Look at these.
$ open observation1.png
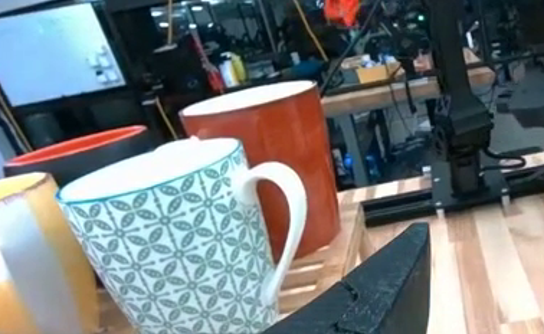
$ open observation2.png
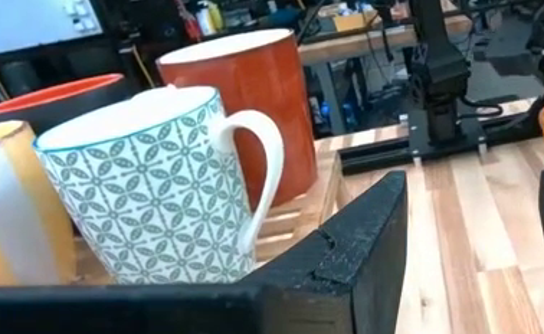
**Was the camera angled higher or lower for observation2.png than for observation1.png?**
lower

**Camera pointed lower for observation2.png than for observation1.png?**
yes

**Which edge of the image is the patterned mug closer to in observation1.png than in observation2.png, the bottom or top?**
bottom

